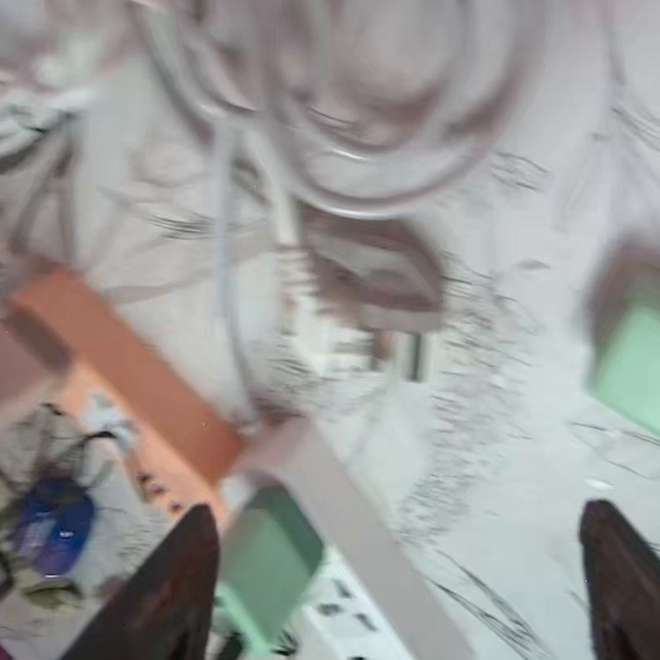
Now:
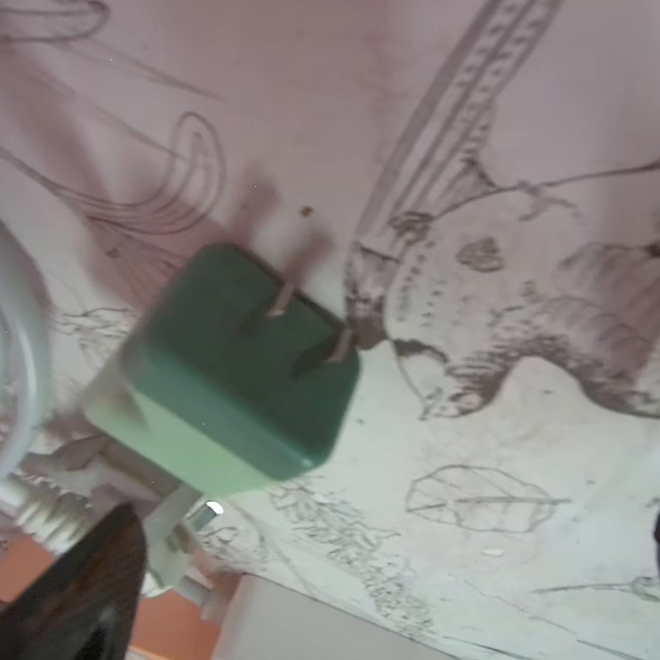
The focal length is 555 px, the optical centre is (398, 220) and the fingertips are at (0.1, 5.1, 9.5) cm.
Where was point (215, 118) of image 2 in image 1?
out of view
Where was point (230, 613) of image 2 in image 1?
[282, 438]
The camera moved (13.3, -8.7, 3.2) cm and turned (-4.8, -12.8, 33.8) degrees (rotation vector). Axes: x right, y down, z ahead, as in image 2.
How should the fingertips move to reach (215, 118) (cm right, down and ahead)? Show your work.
Match in image 1: out of view, so can't triangulate
Depth ~ 9.3 cm
Right of the camera = (x - centre x) * depth / focal length = (215 - 398) * 9.3 / 555 = -3.1 cm
Down from the camera = (y - centre y) * depth / focal length = (118 - 220) * 9.3 / 555 = -1.7 cm
From the fingertips = (right, down, depth) - fingertips = (-3.1, -1.7, 9.3) - (0.1, 5.1, 9.5) = (-3.2, -6.8, -0.2) cm
Would closing now pinch that exact spot? no
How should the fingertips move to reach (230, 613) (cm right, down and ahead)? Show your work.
Match in image 1: (282, 438)
Lens distortion: small
Corrected for the turn = (282, 438) rotated by (4.8, 12.8, -33.8) degrees = (525, 380)
Shift in x = 525 - 230 = 295 px
Pixels from centre = 525 - 398 = 127 px
Depth = (focal length * move right - pixels from centre * move ahead) / shift = (555 * 13.3 - 127 * 3.2) / 295 = (7381.5 - 406.4) / 295 = 6975.1 / 295 = 23.6 cm
Right of the camera ~ -7.1 cm
Down from the camera ~ 15.6 cm
From the fingertips = (right, down, depth) - fingertips = (-7.1, 15.6, 23.6) - (0.1, 5.1, 9.5) = (-7.2, 10.5, 14.1) cm
Would closing now pinch that exact spot? no
